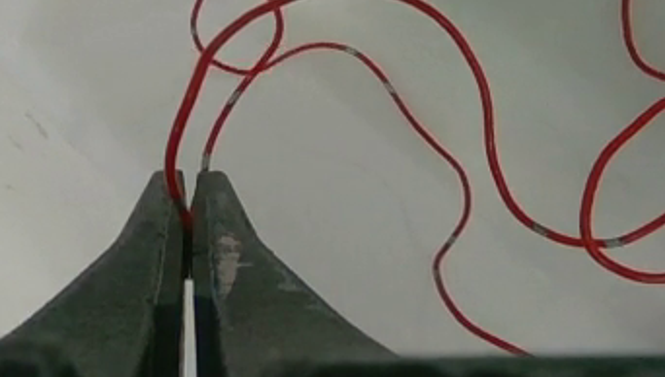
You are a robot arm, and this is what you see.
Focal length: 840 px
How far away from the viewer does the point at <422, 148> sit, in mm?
about 222 mm
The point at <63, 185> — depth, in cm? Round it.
about 30 cm
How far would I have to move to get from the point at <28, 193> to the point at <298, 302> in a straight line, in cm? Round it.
about 25 cm
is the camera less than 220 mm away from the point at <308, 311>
yep
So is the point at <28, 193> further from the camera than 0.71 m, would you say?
nope
